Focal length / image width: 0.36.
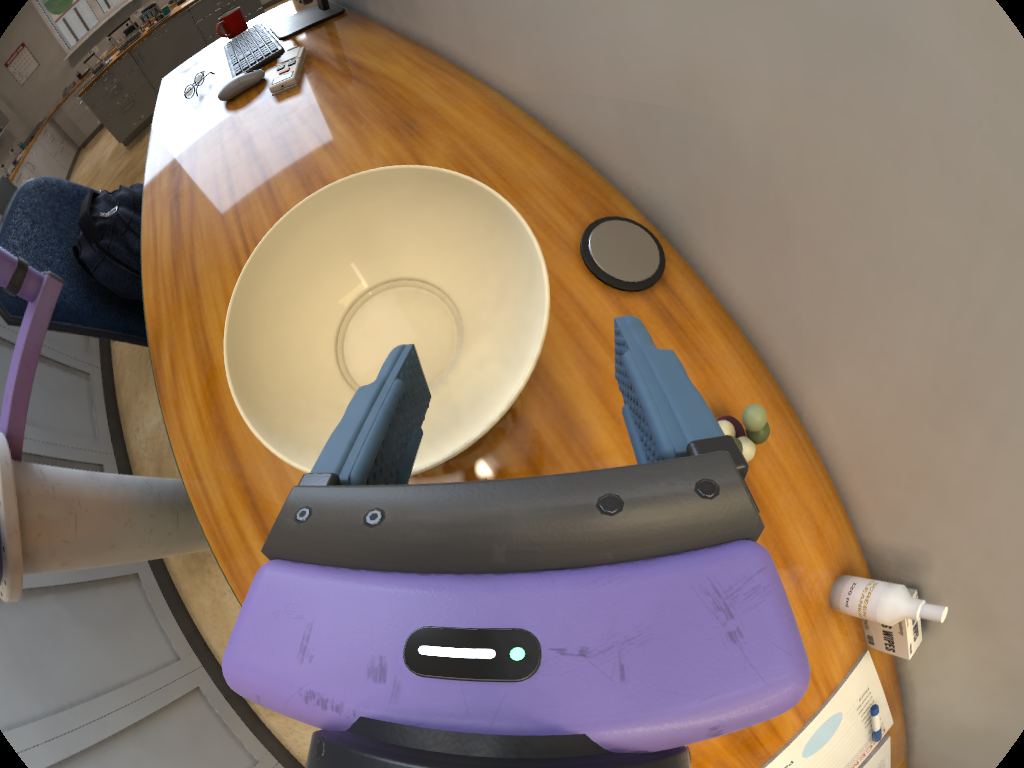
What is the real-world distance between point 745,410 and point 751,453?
0.038 m

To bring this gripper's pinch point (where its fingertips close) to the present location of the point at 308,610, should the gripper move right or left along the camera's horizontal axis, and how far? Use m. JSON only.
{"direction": "left", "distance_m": 0.035}

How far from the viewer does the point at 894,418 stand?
204 mm

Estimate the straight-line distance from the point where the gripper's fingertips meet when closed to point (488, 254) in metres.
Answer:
0.178

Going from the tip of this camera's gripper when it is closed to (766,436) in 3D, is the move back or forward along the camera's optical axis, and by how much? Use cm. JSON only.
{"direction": "forward", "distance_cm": 10.9}

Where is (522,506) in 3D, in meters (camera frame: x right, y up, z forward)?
(0.002, -0.021, 0.062)

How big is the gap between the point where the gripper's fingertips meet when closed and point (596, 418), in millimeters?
188

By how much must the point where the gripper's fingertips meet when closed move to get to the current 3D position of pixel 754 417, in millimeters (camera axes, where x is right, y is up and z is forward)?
(195, -38, 104)

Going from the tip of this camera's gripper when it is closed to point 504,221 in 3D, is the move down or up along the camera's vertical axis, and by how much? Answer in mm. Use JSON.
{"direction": "up", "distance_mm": 116}

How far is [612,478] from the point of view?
64 mm

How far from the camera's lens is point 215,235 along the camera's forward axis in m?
0.362

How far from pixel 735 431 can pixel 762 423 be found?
4.5 centimetres

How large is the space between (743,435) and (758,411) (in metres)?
0.051

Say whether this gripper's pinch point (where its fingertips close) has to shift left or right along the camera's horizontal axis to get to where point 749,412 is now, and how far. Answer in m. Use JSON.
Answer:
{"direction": "right", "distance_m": 0.192}

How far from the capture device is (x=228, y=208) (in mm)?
373

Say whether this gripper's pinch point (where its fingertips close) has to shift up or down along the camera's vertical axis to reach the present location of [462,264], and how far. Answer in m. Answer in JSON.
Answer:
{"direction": "up", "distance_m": 0.096}

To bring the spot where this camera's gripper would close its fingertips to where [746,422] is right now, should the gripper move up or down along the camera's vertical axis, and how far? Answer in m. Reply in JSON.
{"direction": "down", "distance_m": 0.042}

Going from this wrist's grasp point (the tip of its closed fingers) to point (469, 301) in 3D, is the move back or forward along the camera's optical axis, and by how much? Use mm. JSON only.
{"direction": "forward", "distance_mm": 167}

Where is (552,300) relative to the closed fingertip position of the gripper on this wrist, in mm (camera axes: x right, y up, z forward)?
(37, 69, 194)

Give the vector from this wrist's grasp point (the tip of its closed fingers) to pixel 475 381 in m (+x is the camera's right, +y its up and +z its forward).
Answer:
(-0.031, -0.008, 0.139)
